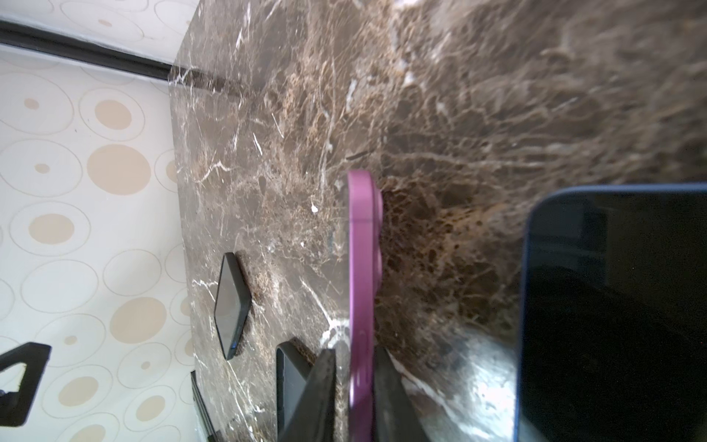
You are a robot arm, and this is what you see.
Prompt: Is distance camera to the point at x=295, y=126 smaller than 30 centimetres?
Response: yep

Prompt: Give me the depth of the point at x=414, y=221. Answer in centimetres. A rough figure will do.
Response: Maybe 11 centimetres.

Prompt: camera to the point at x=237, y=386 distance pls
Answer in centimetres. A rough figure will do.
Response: Approximately 35 centimetres.

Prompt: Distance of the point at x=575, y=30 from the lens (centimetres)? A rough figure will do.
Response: Its depth is about 7 centimetres.

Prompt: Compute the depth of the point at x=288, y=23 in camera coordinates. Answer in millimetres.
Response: Roughly 173 millimetres from the viewpoint.

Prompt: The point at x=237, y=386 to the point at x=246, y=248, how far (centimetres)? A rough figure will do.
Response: That's roughly 21 centimetres.

